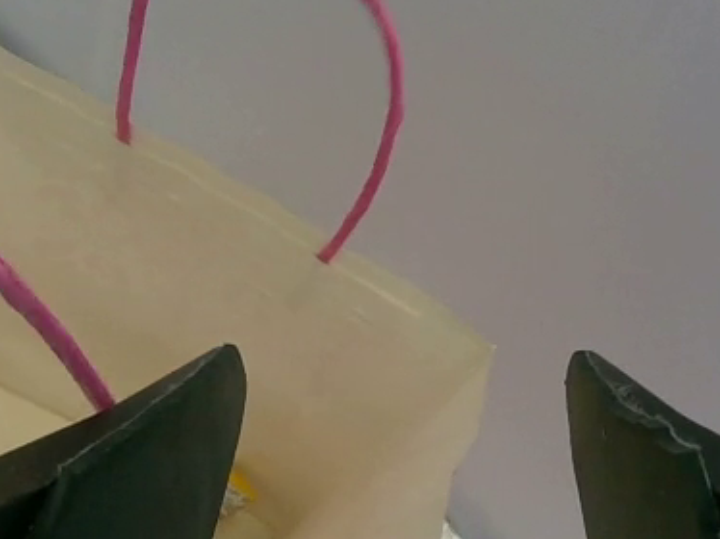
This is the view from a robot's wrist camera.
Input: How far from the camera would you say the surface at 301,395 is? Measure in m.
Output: 0.330 metres
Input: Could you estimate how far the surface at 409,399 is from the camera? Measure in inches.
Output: 11.3 inches
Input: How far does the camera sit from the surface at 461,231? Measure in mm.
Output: 386 millimetres
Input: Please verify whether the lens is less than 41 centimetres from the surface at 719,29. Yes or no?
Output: yes
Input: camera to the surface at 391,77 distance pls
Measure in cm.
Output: 36.6 centimetres
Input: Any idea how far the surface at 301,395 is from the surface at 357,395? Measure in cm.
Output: 3.2 centimetres
